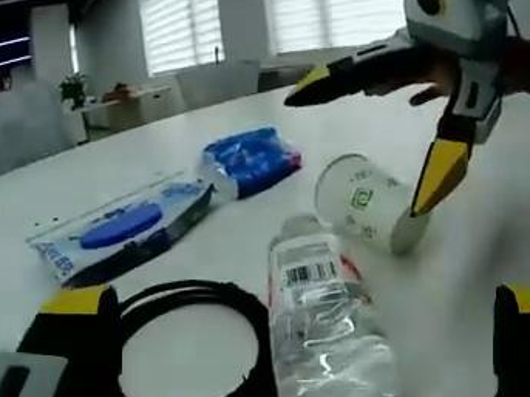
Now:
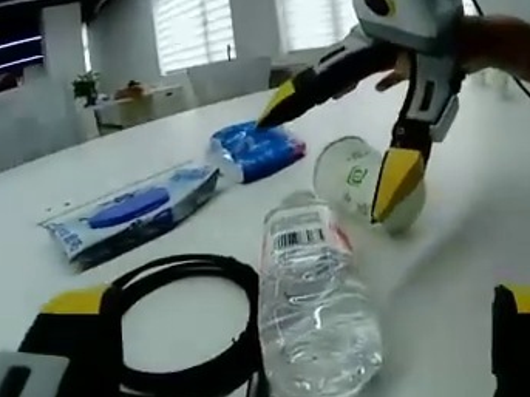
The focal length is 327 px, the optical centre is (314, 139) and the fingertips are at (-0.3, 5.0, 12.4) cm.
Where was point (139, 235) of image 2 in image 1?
[133, 257]
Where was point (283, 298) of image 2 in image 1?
[296, 337]
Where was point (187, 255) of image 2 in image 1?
[185, 281]
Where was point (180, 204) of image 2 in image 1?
[174, 224]
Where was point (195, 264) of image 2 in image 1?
[193, 292]
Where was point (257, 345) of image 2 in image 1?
[267, 381]
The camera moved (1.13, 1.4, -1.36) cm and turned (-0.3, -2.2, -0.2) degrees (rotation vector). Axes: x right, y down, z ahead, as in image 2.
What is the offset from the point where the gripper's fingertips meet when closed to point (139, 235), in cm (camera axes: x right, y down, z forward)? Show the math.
Same point in image 1: (133, 257)
Lens distortion: too large to triangulate
Depth ≈ 27.6 cm
Right of the camera ≈ -17.0 cm
Down from the camera ≈ 9.3 cm
Offset = (right, down, depth) - fingertips = (-17.0, 9.3, 27.6) - (-0.3, 5.0, 12.4) = (-16.7, 4.3, 15.2) cm
Would closing now pinch that exact spot? no
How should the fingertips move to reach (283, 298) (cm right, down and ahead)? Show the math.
Same point in image 1: (296, 337)
Lens distortion: too large to triangulate
Depth ≈ 13.0 cm
Right of the camera ≈ -1.4 cm
Down from the camera ≈ 6.9 cm
Offset = (right, down, depth) - fingertips = (-1.4, 6.9, 13.0) - (-0.3, 5.0, 12.4) = (-1.1, 1.9, 0.6) cm
Would closing now pinch that exact spot? no
